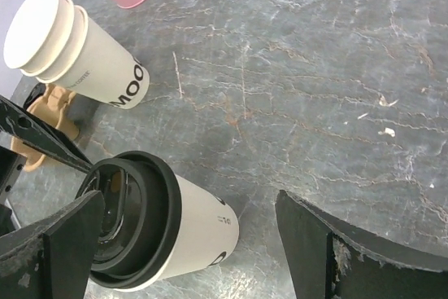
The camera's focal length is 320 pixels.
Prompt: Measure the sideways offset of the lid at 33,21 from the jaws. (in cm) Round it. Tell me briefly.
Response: Should be 15 centimeters left.

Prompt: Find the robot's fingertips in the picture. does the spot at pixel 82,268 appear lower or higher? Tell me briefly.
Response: The spot at pixel 82,268 is lower in the picture.

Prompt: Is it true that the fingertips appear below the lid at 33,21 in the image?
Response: Yes.

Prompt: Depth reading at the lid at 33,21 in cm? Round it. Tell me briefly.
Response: 30 centimeters, roughly.

